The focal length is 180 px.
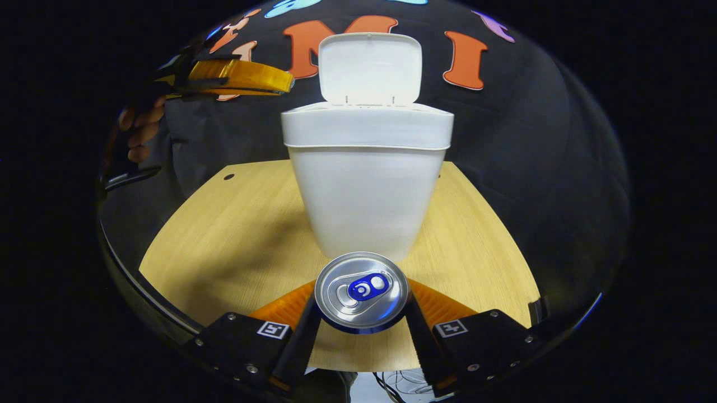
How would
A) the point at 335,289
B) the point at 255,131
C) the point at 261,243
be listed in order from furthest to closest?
1. the point at 255,131
2. the point at 261,243
3. the point at 335,289

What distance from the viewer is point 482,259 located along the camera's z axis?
0.279 metres

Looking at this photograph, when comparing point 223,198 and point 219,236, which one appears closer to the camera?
point 219,236

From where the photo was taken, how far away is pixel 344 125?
0.142 meters

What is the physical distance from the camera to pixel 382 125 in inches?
5.53

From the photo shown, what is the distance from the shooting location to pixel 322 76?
0.274 meters

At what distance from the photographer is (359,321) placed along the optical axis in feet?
0.319

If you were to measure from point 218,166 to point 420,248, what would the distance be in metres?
0.955

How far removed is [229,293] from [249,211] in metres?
0.248

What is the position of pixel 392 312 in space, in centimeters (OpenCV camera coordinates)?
(2.3, 8.2, 10.1)

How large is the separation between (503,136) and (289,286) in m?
0.853

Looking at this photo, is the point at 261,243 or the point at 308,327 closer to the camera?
the point at 308,327

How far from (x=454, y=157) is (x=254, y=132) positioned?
849 mm

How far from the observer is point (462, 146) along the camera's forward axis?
2.008ft

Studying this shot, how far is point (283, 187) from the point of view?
493 millimetres

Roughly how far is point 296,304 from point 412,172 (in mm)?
167

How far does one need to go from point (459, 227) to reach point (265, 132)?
751 millimetres

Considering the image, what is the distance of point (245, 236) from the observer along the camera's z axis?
0.326m

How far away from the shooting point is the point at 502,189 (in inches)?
23.93

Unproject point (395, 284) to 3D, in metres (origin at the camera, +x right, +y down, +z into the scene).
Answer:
(0.026, 0.065, 0.116)

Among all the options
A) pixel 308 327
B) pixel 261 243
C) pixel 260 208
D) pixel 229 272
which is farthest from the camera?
pixel 260 208

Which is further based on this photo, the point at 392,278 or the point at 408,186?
the point at 408,186

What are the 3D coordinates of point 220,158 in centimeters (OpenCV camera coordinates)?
(-67.7, -26.2, 64.6)
